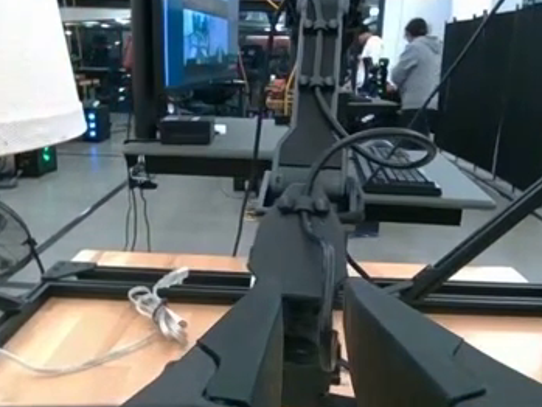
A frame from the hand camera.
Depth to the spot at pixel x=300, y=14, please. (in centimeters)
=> 47.3 centimeters
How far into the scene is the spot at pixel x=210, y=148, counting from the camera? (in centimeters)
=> 107.8 centimeters
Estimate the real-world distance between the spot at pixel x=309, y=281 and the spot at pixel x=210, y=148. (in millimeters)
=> 799 millimeters
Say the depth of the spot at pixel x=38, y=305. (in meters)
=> 0.653 meters
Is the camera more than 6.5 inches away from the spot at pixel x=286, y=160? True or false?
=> True
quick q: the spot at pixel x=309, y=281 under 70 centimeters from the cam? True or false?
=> True
